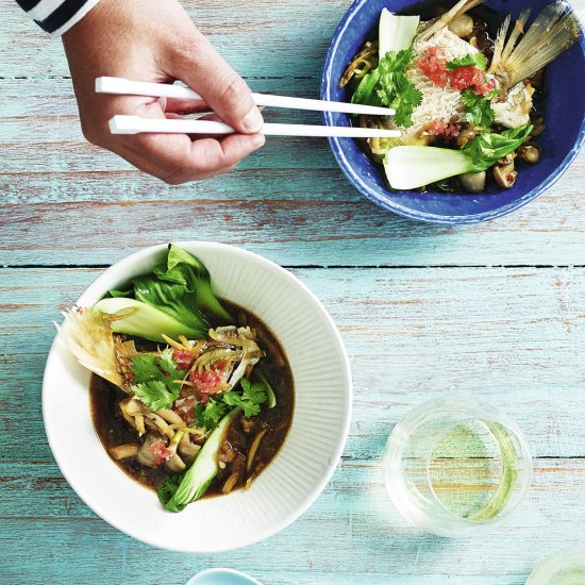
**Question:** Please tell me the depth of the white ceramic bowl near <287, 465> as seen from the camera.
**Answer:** 0.961 m.

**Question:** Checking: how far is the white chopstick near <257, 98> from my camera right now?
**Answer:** 0.898 m.

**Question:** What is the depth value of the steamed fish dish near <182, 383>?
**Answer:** 0.939 m.

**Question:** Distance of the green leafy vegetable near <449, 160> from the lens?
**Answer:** 0.982 m.

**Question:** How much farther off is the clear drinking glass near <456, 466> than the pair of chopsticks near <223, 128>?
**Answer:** 0.153 m.

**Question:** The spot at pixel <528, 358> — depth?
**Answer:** 1.028 m.

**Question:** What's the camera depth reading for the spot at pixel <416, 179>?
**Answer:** 0.974 m.

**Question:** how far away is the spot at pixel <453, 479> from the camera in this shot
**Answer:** 1.021 m.

